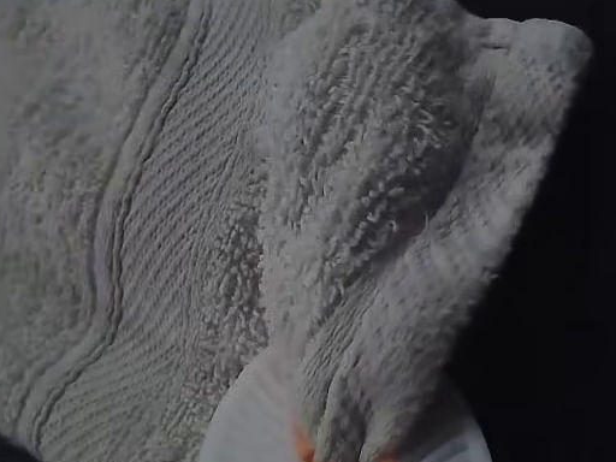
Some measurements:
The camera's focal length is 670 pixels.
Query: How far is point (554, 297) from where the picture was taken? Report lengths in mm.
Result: about 108 millimetres
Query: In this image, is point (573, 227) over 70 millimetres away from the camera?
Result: yes
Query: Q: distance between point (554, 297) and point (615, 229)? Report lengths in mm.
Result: about 16 millimetres
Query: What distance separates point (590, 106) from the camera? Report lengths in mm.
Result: about 106 millimetres
